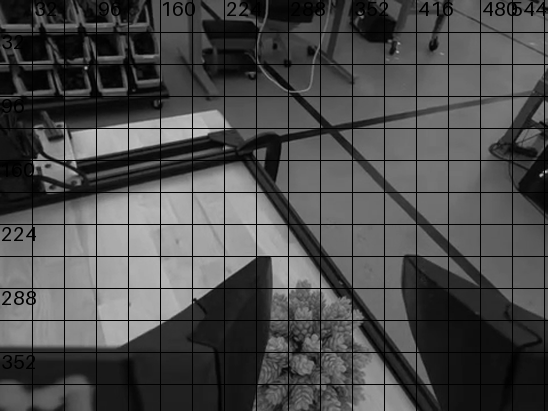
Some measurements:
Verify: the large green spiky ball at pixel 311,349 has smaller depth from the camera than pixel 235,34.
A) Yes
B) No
A) Yes

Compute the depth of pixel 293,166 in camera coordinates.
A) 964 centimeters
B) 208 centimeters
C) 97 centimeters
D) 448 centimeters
B) 208 centimeters

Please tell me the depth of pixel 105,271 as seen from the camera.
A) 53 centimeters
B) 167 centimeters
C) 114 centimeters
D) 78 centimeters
A) 53 centimeters

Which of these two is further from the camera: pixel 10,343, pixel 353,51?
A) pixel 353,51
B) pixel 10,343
A) pixel 353,51

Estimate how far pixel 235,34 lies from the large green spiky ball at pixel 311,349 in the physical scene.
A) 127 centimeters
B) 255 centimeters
B) 255 centimeters

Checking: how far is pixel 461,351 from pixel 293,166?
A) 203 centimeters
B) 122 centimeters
A) 203 centimeters

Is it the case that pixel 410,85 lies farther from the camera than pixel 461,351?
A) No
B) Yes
B) Yes

